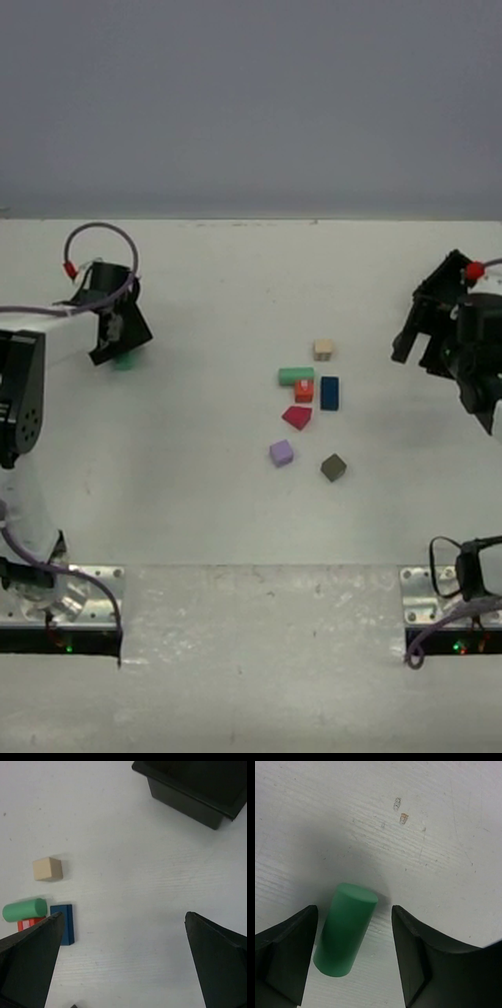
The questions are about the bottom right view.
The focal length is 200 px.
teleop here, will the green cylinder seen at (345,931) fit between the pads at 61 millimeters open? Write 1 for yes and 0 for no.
1
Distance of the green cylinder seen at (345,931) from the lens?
Maybe 131 millimeters.
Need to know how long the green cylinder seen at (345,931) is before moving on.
Looks like 67 millimeters.
